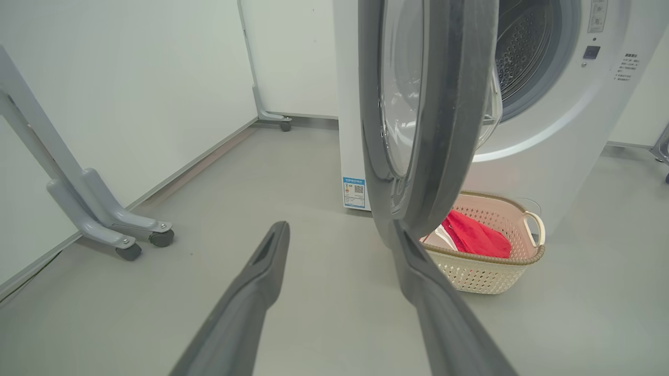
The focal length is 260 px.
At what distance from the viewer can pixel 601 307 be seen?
575mm

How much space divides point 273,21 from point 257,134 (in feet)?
1.54

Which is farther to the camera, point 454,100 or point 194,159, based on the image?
point 194,159

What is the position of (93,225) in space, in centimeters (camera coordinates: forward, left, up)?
(58.7, 58.4, -6.0)

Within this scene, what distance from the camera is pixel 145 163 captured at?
30.71 inches

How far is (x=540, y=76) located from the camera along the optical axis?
1.584 feet

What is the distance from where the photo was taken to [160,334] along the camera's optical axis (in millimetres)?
438

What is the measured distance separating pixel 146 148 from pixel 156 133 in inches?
2.24

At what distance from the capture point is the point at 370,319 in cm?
51.1

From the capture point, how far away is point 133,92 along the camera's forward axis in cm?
71.7

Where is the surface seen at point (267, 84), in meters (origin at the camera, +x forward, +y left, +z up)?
(1.189, 0.323, 0.548)

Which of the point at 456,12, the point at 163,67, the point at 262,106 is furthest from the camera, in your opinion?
the point at 262,106

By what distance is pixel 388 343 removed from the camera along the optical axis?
478mm

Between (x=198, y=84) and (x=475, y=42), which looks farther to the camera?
(x=198, y=84)

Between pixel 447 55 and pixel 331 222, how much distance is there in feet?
1.97

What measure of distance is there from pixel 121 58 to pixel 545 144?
1.08 metres

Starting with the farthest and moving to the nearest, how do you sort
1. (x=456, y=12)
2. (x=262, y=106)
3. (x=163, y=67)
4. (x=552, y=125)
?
(x=262, y=106) → (x=163, y=67) → (x=552, y=125) → (x=456, y=12)

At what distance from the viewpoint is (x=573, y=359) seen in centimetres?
48.2

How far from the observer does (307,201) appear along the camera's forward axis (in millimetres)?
779

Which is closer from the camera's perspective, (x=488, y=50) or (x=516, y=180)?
(x=488, y=50)

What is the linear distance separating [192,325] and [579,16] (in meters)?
0.88

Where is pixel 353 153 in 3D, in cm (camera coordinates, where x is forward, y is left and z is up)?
(67.1, -4.6, 12.3)

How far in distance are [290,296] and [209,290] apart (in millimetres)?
167
